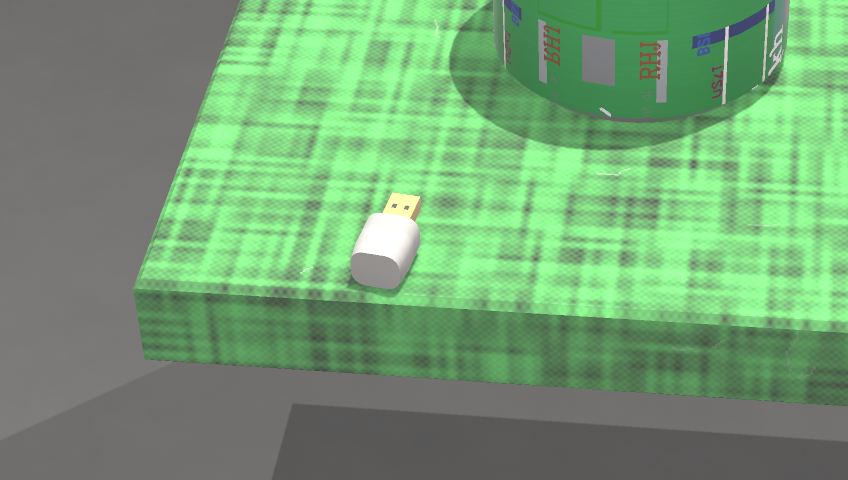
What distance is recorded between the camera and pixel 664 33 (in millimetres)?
649

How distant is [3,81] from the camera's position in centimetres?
182.8

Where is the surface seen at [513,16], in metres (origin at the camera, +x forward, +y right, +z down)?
(0.672, 0.026, -0.065)

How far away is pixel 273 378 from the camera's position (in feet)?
5.072

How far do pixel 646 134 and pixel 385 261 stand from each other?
0.327 feet

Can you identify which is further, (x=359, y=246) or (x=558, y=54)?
(x=558, y=54)

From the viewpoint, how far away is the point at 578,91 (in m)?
0.667

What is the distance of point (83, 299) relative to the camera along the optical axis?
1.618 metres

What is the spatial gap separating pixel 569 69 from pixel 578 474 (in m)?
0.825

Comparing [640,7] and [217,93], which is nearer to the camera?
[640,7]

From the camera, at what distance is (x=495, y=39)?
69.6cm

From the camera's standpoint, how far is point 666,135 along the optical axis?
0.671m

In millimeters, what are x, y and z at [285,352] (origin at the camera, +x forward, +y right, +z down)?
(638, -38, 31)

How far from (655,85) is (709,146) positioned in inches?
0.95

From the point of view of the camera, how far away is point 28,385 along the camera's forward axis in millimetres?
1552

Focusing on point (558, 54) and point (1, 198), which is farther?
point (1, 198)

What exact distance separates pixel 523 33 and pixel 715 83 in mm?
57
